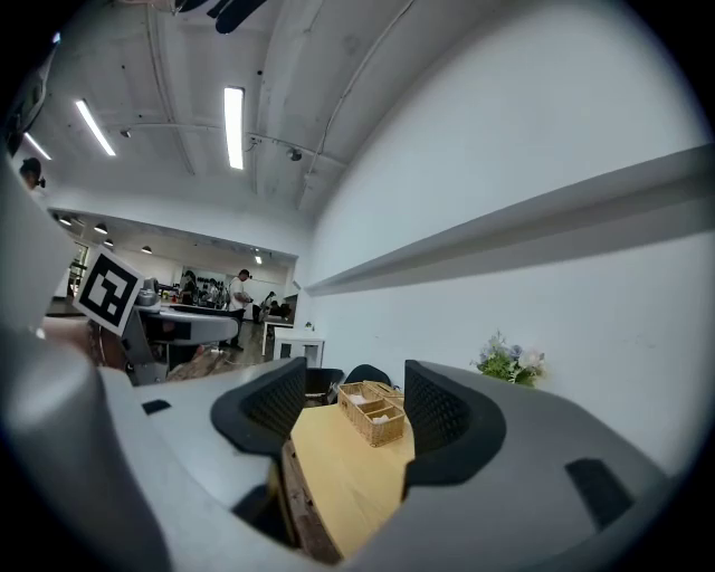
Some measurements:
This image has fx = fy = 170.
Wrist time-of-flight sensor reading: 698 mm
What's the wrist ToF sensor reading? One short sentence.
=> The wrist time-of-flight sensor reads 698 mm.
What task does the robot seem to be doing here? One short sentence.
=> It looks like the gripper is approaching a wicker basket on a table, but the exact task isn't clear.
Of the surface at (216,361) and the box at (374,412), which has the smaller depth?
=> The box at (374,412)
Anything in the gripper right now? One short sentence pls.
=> No, the gripper is open and doesn't appear to be holding anything.
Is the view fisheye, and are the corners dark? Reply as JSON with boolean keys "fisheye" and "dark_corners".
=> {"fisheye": true, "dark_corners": true}
